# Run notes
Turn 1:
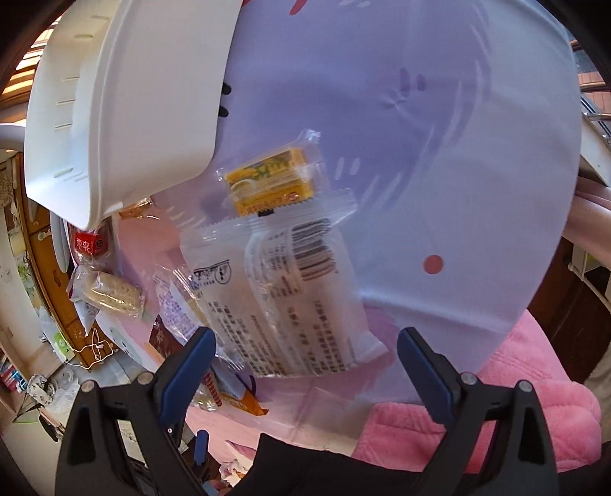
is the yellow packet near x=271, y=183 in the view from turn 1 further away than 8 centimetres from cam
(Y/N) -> Y.
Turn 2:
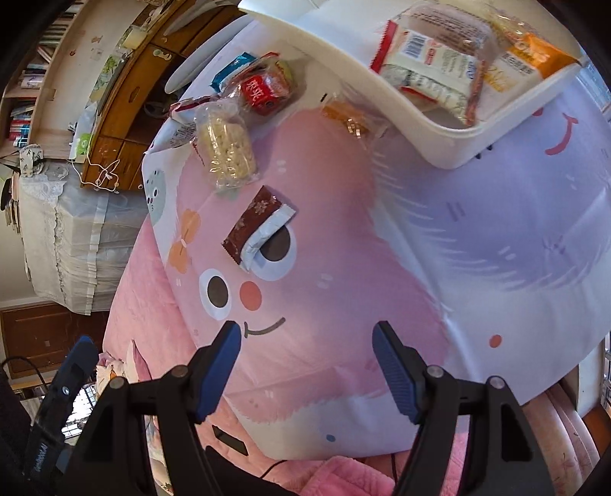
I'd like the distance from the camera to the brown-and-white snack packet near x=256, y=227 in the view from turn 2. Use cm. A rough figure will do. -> 22
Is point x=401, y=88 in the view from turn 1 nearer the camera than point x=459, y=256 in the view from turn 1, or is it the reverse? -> point x=401, y=88 in the view from turn 1
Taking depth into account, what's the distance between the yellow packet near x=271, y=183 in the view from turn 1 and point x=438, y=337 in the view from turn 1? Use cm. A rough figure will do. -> 15
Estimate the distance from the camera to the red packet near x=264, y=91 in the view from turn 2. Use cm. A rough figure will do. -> 19
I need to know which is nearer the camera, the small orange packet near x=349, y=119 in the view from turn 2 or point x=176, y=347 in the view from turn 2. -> small orange packet near x=349, y=119 in the view from turn 2
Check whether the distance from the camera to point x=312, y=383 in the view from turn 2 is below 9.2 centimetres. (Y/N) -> N.
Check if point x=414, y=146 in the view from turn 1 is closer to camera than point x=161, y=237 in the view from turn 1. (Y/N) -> Y.
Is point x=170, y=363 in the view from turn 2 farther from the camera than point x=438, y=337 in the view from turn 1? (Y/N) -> Y.
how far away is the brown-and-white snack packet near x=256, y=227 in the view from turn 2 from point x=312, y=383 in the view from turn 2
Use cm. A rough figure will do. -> 17
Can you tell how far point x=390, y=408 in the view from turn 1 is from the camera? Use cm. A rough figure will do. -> 18
